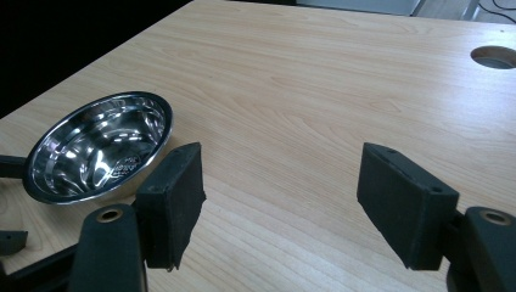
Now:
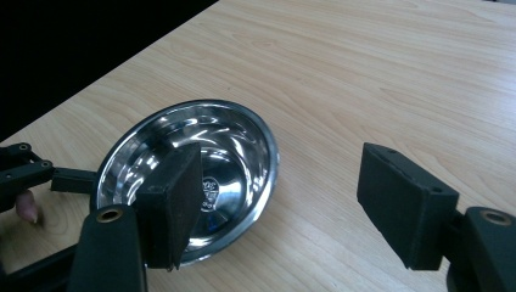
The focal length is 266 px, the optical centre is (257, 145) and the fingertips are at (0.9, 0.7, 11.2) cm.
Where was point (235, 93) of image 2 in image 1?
[160, 92]
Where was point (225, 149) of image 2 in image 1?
[141, 131]
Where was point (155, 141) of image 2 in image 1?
[85, 128]
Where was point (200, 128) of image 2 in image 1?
[123, 117]
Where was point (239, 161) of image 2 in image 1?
[153, 140]
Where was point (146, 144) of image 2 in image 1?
[76, 131]
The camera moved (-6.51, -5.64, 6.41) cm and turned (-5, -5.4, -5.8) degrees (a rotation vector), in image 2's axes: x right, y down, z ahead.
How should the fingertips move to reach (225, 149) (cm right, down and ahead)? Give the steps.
Match in image 1: (141, 131)
Lens distortion: small
Corrected for the turn = (141, 131) rotated by (5, 5.4, 5.8) degrees = (172, 98)
Parallax in x = 172 - 225 = -53 px
Pixels from centre = 172 - 257 = -85 px
Depth = (focal length × move right - pixels from centre × move ahead) / parallax = (266 × (-6.51) - (-85) × 6.41) / (-53) = (-1731.66 - (-544.85)) / (-53) = -1186.81 / (-53) = 22.4 cm
Right of the camera = (x - centre x) × depth / focal length = (225 - 257) × 22.4 / 266 = -2.7 cm
Down from the camera = (y - centre y) × depth / focal length = (149 - 145) × 22.4 / 266 = 0.3 cm
From the fingertips = (right, down, depth) - fingertips = (-2.7, 0.3, 22.4) - (0.9, 0.7, 11.2) = (-3.6, -0.4, 11.2) cm
Is that point where the fingertips would close? no
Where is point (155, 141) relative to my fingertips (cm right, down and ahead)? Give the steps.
Match in image 1: (85, 128)
Lens distortion: small
Corrected for the turn = (85, 128) rotated by (5, 5.4, 5.8) degrees = (120, 91)
Parallax in y = 91 - 141 = -50 px
Pixels from centre = 91 - 145 = -54 px
Depth = (focal length × move down - pixels from centre × move ahead) / parallax = (266 × (-5.64) - (-54) × 6.41) / (-50) = (-1500.24 - (-346.14)) / (-50) = -1154.1 / (-50) = 23.1 cm
Right of the camera = (x - centre x) × depth / focal length = (155 - 257) × 23.1 / 266 = -8.9 cm
Down from the camera = (y - centre y) × depth / focal length = (141 - 145) × 23.1 / 266 = -0.3 cm
From the fingertips = (right, down, depth) - fingertips = (-8.9, -0.3, 23.1) - (0.9, 0.7, 11.2) = (-9.8, -1.0, 11.9) cm
Is that point where the fingertips would close? no
